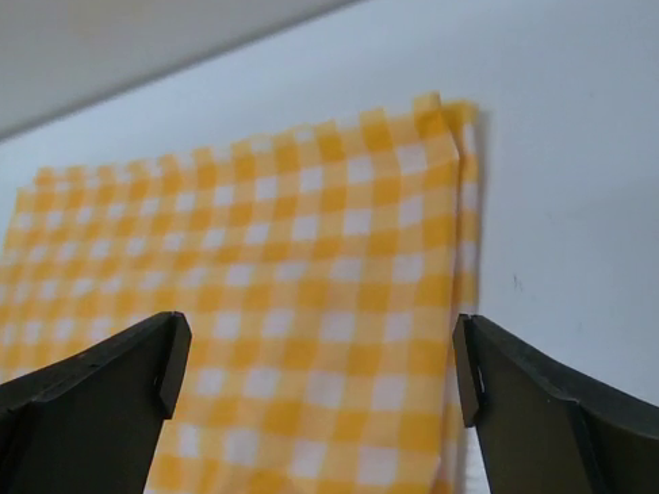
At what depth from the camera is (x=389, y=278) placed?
418 mm

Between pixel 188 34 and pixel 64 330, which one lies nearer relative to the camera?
pixel 64 330

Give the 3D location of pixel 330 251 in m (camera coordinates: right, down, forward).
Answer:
(0.001, 0.004, 0.454)

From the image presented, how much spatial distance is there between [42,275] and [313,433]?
0.410 m

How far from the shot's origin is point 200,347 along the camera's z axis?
47.5cm

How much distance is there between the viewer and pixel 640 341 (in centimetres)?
32.9

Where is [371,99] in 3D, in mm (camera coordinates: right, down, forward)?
(40, -141, 511)

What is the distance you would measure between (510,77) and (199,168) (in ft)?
1.060

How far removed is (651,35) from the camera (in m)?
0.410

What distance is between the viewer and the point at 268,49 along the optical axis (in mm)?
608

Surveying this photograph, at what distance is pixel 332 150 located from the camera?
498 mm

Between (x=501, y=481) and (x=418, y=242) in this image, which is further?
(x=418, y=242)

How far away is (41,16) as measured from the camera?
0.626 metres

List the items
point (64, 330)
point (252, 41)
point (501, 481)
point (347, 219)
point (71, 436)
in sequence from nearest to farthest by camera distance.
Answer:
1. point (71, 436)
2. point (501, 481)
3. point (347, 219)
4. point (64, 330)
5. point (252, 41)

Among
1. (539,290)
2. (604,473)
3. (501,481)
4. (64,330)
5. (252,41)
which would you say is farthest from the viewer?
(252,41)

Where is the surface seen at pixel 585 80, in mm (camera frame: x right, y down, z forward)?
(204, -133, 419)

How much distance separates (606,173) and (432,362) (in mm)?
187

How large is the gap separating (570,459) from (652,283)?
12.35 inches

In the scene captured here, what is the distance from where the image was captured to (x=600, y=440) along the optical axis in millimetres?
70

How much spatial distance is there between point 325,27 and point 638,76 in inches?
12.56

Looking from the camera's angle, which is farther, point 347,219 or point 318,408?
point 347,219

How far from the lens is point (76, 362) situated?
4.19 inches

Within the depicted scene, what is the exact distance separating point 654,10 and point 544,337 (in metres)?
0.281
